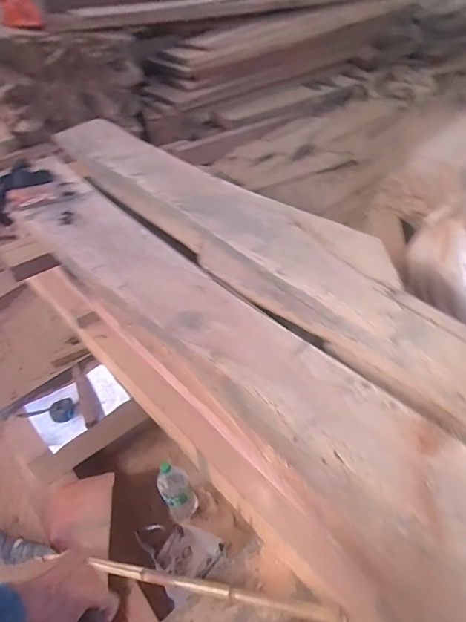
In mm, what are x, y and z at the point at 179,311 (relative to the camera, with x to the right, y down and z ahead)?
(-135, 1, 1043)

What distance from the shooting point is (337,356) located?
0.983m

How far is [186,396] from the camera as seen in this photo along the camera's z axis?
3.959ft

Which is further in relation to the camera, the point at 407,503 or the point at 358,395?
the point at 358,395

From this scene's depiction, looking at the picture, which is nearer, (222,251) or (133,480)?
(222,251)

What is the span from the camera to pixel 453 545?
0.632m

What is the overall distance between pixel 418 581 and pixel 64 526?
3.303ft

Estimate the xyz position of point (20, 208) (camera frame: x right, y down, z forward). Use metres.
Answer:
(-0.705, -0.341, 1.383)

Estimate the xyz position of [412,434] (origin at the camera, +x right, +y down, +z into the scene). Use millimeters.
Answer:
(331, 228, 771)

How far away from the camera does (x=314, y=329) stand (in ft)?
3.333

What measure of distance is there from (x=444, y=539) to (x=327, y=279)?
658 millimetres

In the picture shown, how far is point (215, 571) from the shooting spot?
1017 mm

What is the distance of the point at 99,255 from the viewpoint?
1241 millimetres

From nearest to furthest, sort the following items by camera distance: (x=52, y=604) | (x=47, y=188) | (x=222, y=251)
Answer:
(x=52, y=604)
(x=222, y=251)
(x=47, y=188)

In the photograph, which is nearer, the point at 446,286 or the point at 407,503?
the point at 407,503

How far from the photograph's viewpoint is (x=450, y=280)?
5.034 feet

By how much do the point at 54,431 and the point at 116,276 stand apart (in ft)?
1.847

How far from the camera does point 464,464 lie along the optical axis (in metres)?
0.725

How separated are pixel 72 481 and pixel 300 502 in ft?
2.742

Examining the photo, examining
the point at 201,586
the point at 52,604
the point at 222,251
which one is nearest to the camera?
the point at 52,604

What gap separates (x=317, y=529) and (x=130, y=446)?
2.699 feet

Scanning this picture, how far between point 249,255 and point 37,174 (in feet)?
2.905

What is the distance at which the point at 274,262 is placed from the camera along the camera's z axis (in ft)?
3.919
